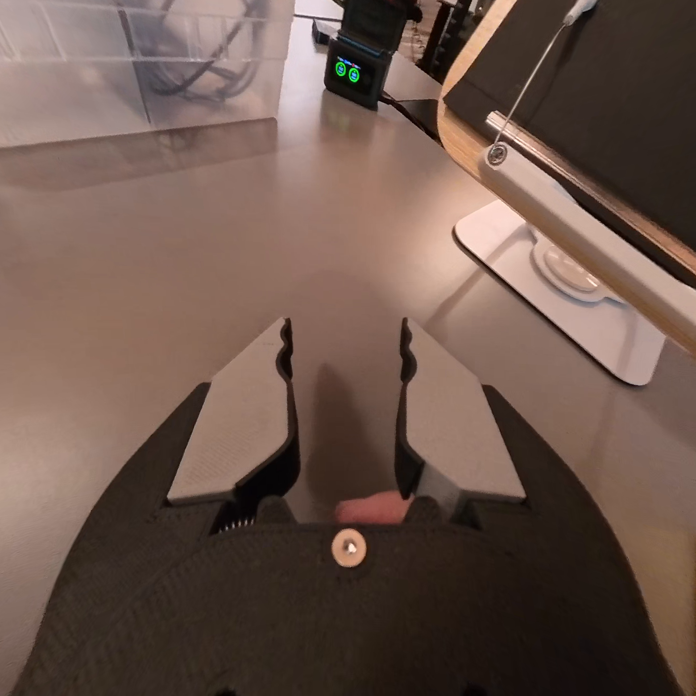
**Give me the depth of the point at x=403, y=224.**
Approximately 28.7 centimeters

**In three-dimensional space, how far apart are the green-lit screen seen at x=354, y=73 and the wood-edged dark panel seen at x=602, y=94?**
Approximately 31.0 centimeters

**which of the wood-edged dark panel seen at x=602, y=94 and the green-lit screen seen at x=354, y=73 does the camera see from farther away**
The green-lit screen

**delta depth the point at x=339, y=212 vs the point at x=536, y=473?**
Approximately 20.5 centimeters

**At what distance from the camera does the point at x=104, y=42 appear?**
Approximately 19.9 centimeters

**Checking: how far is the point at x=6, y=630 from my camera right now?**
Approximately 10.4 centimeters

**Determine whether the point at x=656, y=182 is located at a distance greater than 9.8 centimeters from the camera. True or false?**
True

